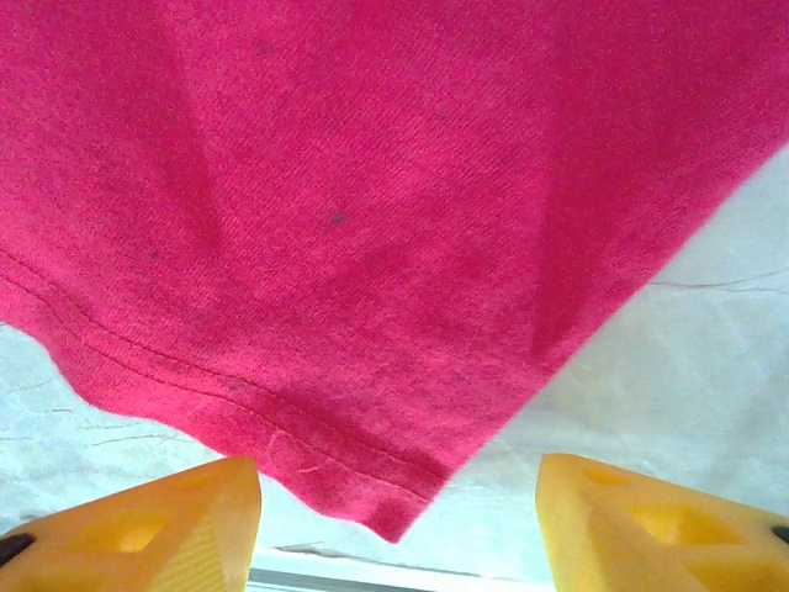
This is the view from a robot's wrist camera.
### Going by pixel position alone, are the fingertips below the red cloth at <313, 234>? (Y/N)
Y

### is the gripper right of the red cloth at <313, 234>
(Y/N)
Y

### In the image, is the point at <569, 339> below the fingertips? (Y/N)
N

